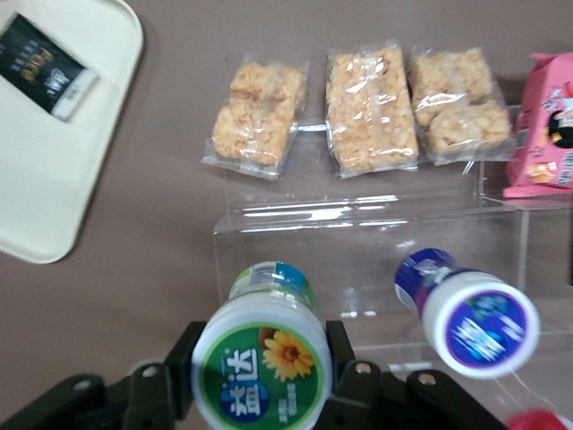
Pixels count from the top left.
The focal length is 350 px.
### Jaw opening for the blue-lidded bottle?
roughly 0.052 m

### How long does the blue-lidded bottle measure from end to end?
roughly 0.092 m

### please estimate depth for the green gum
roughly 0.125 m

